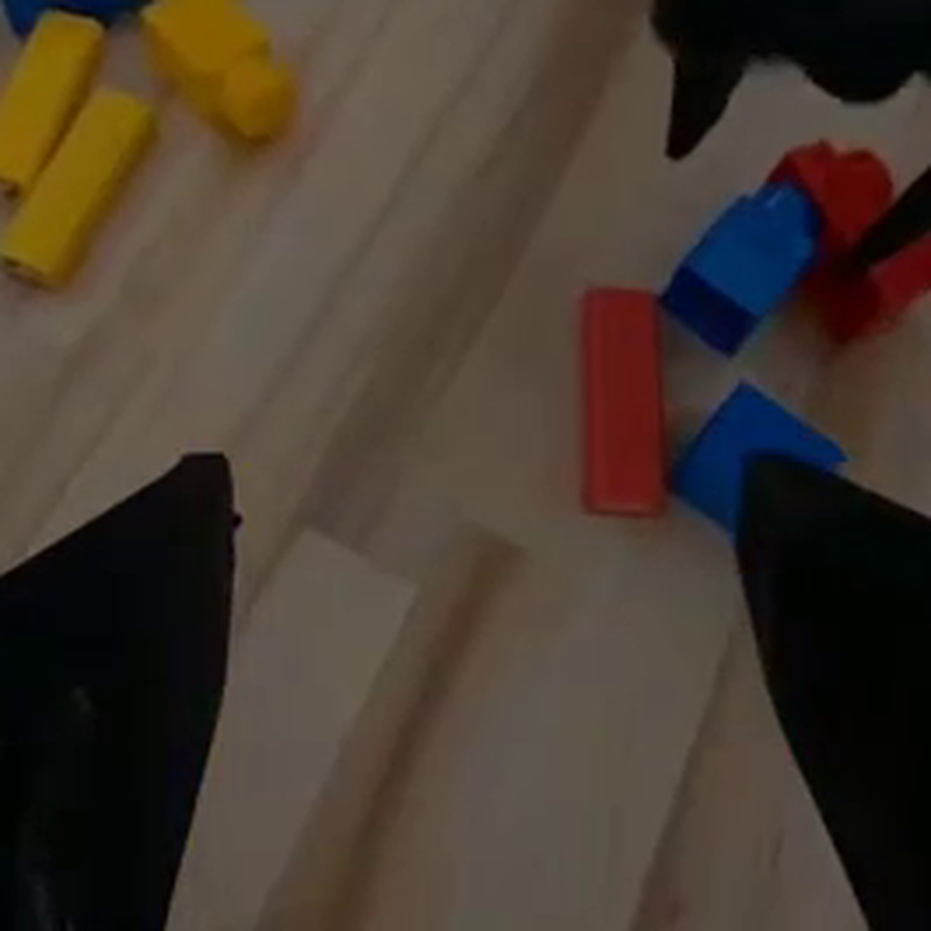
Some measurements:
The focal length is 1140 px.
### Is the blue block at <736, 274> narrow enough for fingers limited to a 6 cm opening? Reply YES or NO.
YES.

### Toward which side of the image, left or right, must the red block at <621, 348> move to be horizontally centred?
Left.

